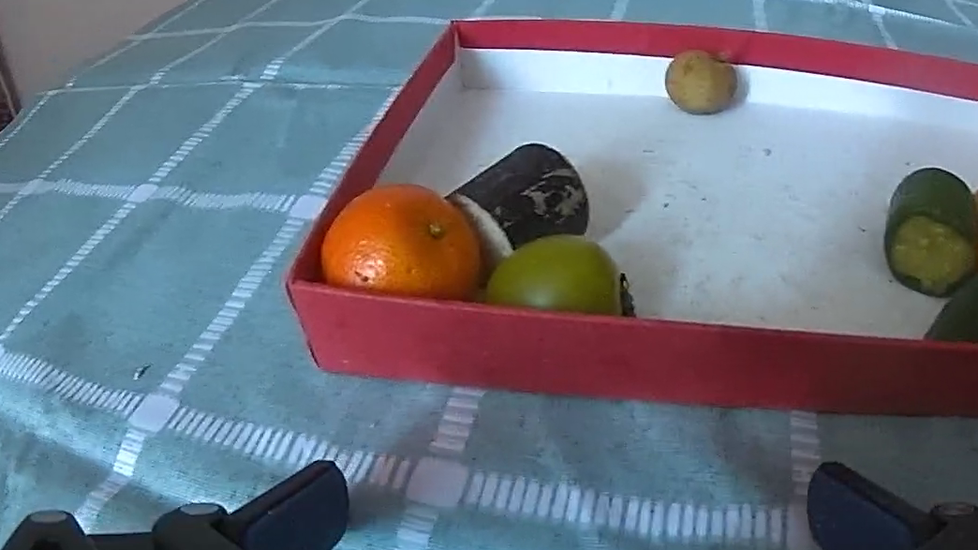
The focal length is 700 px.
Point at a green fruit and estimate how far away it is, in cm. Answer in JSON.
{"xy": [553, 273], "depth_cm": 16.9}
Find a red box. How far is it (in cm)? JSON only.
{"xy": [642, 357], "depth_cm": 16.2}
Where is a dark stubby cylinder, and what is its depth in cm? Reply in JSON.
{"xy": [527, 196], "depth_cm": 19.3}
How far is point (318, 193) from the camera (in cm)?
25.7
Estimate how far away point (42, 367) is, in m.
0.181
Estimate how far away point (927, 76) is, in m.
0.291
